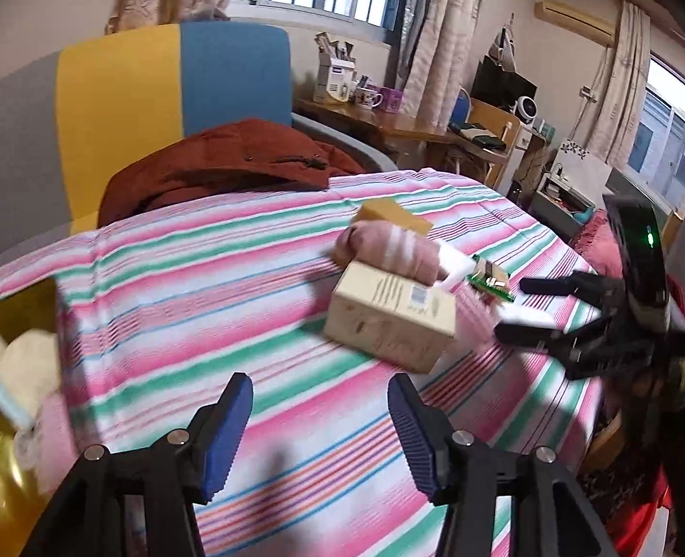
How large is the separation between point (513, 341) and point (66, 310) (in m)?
0.39

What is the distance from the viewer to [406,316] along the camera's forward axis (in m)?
0.21

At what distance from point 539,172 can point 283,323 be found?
2.91m

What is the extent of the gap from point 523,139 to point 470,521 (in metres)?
2.44

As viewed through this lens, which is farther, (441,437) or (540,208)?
(540,208)

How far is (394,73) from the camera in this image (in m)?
1.40

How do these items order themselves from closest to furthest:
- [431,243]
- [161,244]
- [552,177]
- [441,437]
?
[441,437]
[431,243]
[161,244]
[552,177]

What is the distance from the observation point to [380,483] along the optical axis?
0.16 metres

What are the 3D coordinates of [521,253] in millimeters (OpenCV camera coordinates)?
(322, -49, 469)

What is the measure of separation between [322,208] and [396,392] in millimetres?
344

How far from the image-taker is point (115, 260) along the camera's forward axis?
0.26 meters

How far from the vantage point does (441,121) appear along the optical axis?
1.50m

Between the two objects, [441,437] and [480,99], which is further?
[480,99]

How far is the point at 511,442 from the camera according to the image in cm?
19.5

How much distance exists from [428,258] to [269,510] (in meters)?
0.22

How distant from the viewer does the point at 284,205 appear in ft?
1.32

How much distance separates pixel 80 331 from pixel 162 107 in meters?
0.74

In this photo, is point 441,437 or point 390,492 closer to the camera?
point 441,437

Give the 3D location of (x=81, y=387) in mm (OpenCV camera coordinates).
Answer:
(-201, 81, 154)

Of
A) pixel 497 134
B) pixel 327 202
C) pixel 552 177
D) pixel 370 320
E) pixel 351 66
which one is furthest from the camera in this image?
pixel 552 177

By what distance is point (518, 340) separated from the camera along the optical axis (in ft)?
0.58

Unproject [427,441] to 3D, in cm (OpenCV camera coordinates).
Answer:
(2.5, 4.6, 7.4)

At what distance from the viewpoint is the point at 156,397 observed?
0.549ft
